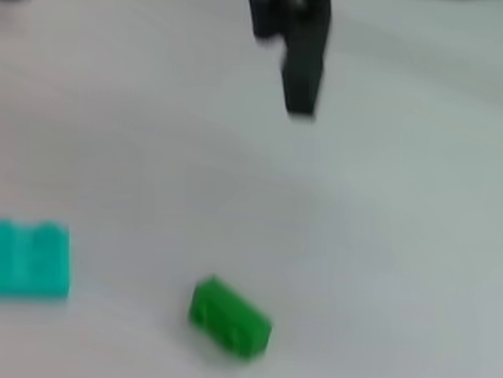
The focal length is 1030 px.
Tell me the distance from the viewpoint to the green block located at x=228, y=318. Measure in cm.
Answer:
36.3 cm from the camera.
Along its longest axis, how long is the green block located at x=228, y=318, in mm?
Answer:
33 mm end to end.
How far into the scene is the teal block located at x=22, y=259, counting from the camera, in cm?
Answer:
Roughly 36.3 cm.
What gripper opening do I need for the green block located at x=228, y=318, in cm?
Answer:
1.8 cm or so.
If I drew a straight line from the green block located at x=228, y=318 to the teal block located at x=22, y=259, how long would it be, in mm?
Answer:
roughly 75 mm
